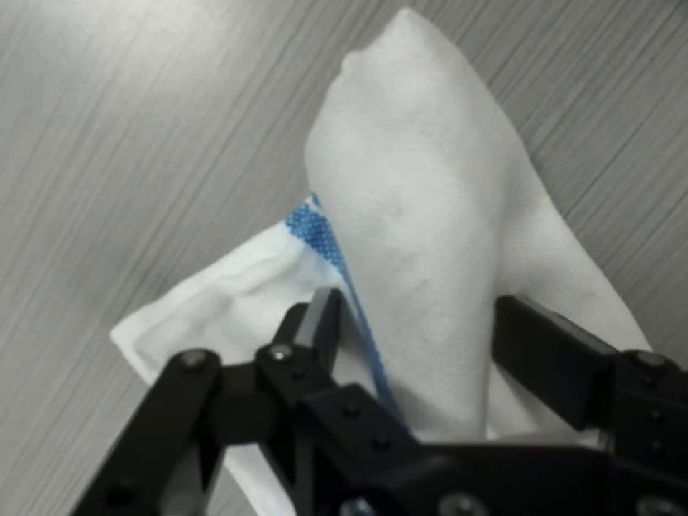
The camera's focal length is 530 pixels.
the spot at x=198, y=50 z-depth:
15.9 cm.
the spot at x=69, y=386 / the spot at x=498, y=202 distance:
16.1 cm.
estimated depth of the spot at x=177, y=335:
17.2 cm.
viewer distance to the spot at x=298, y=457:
10.2 cm.
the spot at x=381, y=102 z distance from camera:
14.7 cm.
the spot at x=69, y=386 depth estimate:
18.7 cm.
